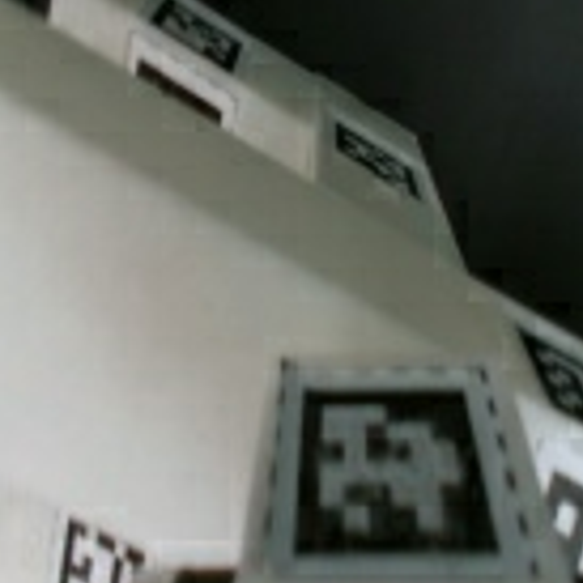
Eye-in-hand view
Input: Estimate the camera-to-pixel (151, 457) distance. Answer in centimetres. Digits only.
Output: 9.6
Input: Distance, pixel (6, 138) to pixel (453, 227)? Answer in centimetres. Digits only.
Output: 13.2
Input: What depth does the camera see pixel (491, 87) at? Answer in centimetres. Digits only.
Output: 18.3
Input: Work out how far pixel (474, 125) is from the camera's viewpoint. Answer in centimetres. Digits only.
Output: 18.5
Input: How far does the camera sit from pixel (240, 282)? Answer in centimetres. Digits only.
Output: 9.1
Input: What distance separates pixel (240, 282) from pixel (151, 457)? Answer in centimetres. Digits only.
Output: 1.9
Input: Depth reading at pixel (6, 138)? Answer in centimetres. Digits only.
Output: 8.8
